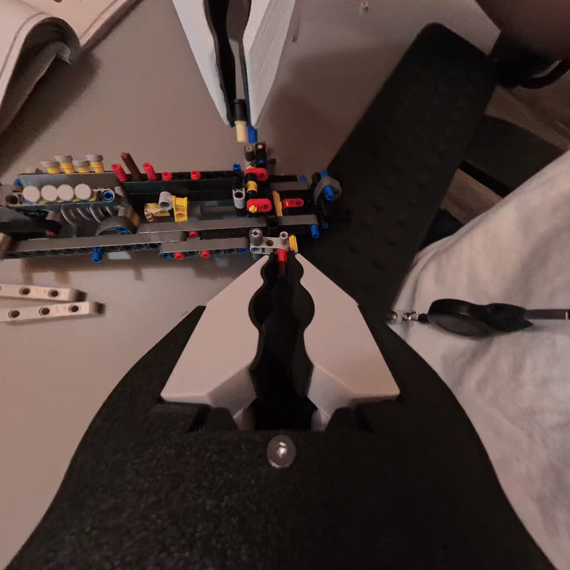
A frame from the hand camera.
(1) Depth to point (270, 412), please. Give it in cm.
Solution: 14.7 cm
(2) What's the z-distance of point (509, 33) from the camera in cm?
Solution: 23.0 cm
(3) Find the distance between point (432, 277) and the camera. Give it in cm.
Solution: 18.5 cm
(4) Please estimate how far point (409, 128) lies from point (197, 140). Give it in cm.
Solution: 18.6 cm
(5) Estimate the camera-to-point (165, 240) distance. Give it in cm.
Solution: 14.7 cm
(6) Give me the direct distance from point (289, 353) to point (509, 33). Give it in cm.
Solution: 36.5 cm
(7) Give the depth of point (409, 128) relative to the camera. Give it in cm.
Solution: 21.4 cm
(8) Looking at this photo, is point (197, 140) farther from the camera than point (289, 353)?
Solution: yes
